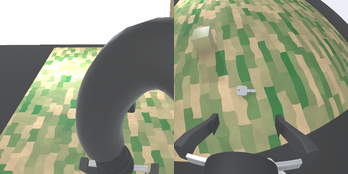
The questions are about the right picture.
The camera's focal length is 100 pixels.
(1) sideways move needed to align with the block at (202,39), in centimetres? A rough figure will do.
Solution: left by 13 centimetres
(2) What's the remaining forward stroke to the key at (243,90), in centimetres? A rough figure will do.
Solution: about 9 centimetres
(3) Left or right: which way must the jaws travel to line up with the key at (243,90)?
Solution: left
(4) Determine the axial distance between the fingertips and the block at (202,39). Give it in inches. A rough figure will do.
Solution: about 5 inches
